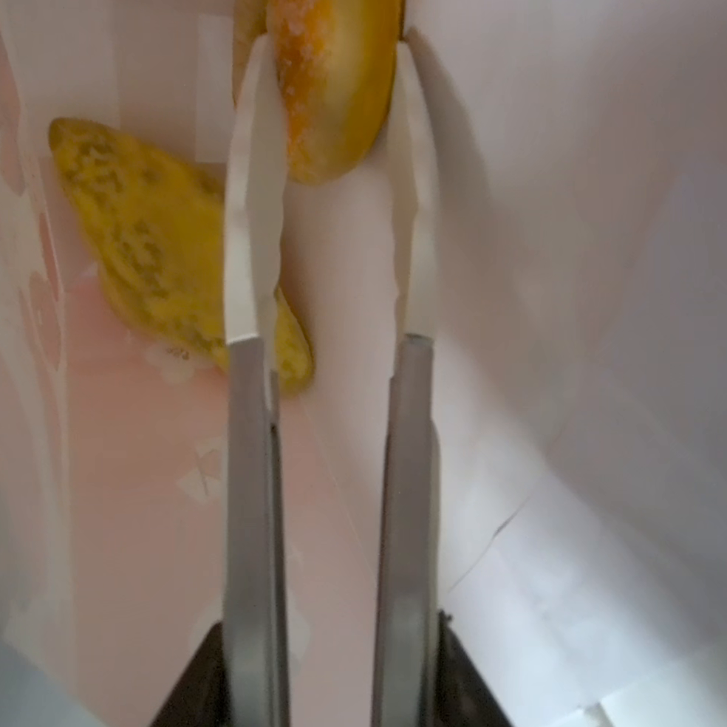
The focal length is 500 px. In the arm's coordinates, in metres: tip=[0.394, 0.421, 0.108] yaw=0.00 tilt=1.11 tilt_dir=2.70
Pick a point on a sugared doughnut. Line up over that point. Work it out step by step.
Sugared doughnut: at (328, 29)
Where the gripper would land: (590, 548)
Offset right in the image ≈ -0.035 m
Offset up in the image ≈ 0.126 m
Image right, in the arm's axes = (cos(yaw), sin(yaw)) = (cos(0.00), sin(0.00)) = (1.000, 0.000)
Image up, in the arm's axes = (-sin(yaw), cos(yaw)) = (0.000, 1.000)
Move = offset right * image right + offset up * image up = -0.035 * (1.000, 0.000) + 0.126 * (0.000, 1.000) = (-0.035, 0.126) m
New position = tip + move = (0.394, 0.421) + (-0.035, 0.126) = (0.359, 0.547) m
Length of the move = sqrt((-0.035)^2 + 0.126^2) = 0.131 m
Lined up already (within 0.02 m)? 0.131 >= 0.02, so no
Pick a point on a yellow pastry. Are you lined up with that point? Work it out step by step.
Yellow pastry: at (160, 253)
Where the gripper would land: (590, 548)
Offset right in the image ≈ -0.135 m
Offset up in the image ≈ 0.084 m
Image right, in the arm's axes = (cos(yaw), sin(yaw)) = (cos(0.00), sin(0.00)) = (1.000, 0.000)
Image up, in the arm's axes = (-sin(yaw), cos(yaw)) = (0.000, 1.000)
Move = offset right * image right + offset up * image up = -0.135 * (1.000, 0.000) + 0.084 * (0.000, 1.000) = (-0.135, 0.084) m
New position = tip + move = (0.394, 0.421) + (-0.135, 0.084) = (0.259, 0.505) m
Length of the move = sqrt((-0.135)^2 + 0.084^2) = 0.159 m
Lined up (within 0.02 m)? 0.159 >= 0.02, so no
